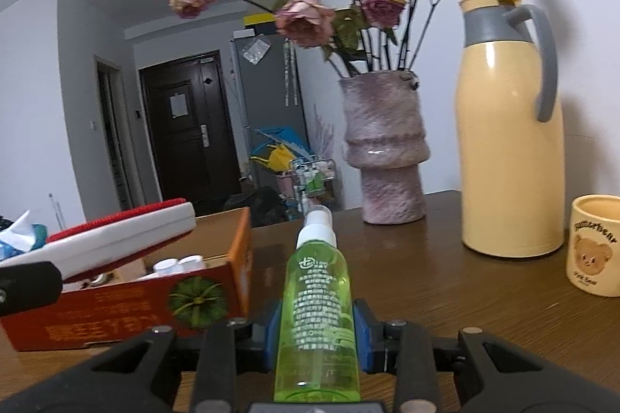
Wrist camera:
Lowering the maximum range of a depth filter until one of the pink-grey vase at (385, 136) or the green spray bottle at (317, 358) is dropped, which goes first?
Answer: the pink-grey vase
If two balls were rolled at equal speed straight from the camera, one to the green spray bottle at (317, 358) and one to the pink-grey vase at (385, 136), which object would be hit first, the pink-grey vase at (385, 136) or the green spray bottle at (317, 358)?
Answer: the green spray bottle
